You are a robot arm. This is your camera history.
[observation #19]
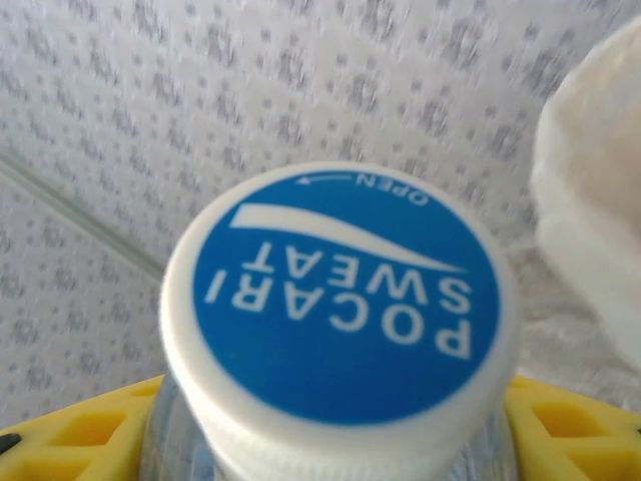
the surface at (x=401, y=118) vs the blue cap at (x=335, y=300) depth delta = 404 mm
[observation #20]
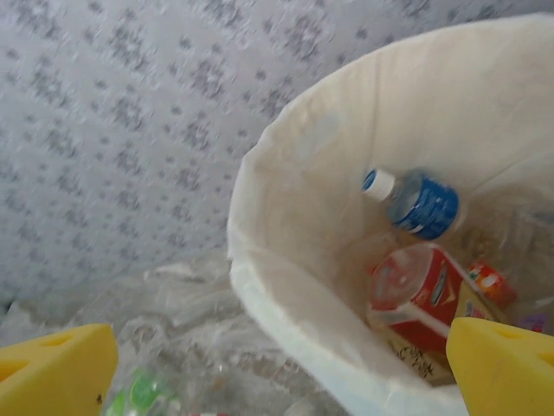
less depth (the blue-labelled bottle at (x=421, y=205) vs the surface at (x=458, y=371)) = the surface at (x=458, y=371)
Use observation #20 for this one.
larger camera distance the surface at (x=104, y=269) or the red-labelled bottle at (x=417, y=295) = the surface at (x=104, y=269)
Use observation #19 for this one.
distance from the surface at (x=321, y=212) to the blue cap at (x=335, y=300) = 17 mm
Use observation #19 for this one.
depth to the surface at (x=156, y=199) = 721 mm
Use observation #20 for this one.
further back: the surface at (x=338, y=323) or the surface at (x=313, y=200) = the surface at (x=313, y=200)
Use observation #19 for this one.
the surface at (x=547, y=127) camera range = 226 mm
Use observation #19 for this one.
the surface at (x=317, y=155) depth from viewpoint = 539 mm
